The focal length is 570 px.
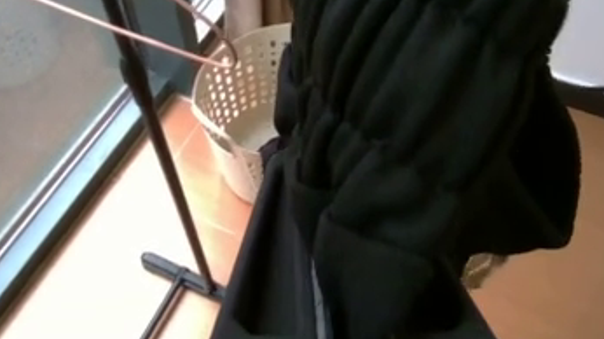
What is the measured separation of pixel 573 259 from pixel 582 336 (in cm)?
19.5

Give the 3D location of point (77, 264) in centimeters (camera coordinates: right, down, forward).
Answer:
(-55.7, 23.7, 139.6)

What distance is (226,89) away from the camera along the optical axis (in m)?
1.559

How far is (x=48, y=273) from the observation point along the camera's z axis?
1.379 meters

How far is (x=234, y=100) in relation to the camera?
5.211ft

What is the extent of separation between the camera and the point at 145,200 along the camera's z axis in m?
1.520

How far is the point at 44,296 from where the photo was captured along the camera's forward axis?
1.344 m

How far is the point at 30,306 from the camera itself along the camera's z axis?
4.356 feet

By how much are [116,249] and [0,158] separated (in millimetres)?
345

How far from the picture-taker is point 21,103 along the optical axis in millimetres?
1314

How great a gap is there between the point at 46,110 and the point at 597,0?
143.6cm

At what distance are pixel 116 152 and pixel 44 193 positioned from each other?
0.697 ft

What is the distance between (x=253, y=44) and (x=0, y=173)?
0.696 metres

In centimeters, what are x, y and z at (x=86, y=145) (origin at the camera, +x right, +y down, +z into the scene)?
(-58.2, -6.3, 153.1)

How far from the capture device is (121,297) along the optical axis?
1.352 m

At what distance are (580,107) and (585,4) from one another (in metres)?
0.302

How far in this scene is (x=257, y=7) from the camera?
4.690 ft

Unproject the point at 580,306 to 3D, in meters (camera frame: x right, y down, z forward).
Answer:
(0.651, 0.322, 1.342)
